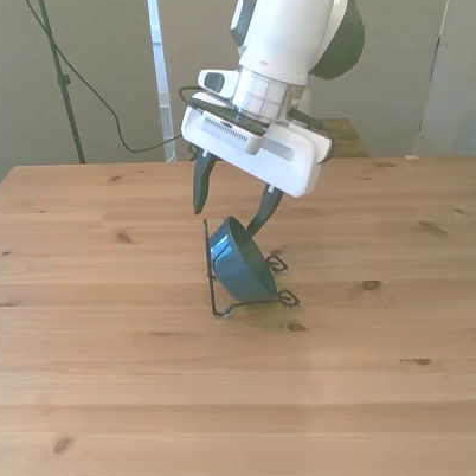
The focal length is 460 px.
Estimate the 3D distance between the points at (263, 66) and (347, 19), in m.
0.160
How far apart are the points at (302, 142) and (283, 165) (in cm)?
3.8
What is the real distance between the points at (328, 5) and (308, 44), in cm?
4.7
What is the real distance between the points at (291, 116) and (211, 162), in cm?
13.4
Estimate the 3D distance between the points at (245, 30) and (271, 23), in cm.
6.4
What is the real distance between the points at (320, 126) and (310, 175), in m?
0.060
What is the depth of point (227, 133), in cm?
60.6
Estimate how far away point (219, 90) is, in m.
0.581
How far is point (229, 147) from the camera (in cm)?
60.8
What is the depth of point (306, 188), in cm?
56.5
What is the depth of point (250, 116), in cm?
56.8
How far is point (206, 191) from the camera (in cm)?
66.8
